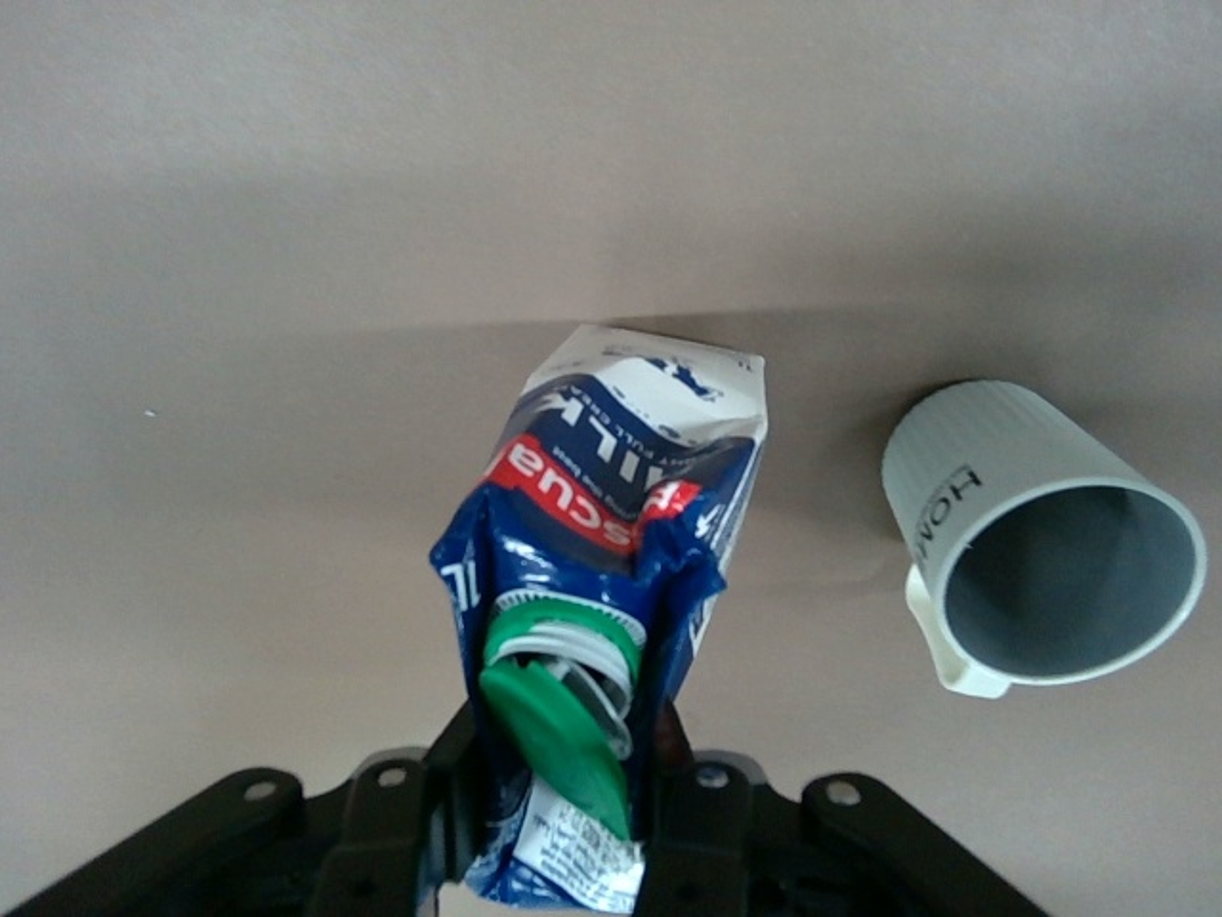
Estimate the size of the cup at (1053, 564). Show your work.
True size ~ 11.2 cm
Edges: (1019, 387), (1076, 680)
Apparent size = sqrt((1076 - 1019)**2 + (680 - 387)**2) = 298 px
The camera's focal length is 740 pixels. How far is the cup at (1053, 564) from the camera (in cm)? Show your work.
Distance from the camera = focal length * true size / apparent size = 740 * 11.2 / 298 = 27.8 cm
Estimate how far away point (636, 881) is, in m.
0.13
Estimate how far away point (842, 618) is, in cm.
36.7
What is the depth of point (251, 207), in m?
0.30
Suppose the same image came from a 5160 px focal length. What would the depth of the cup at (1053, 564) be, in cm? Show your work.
Distance from the camera = focal length * true size / apparent size = 5160 * 11.2 / 298 = 193.9 cm
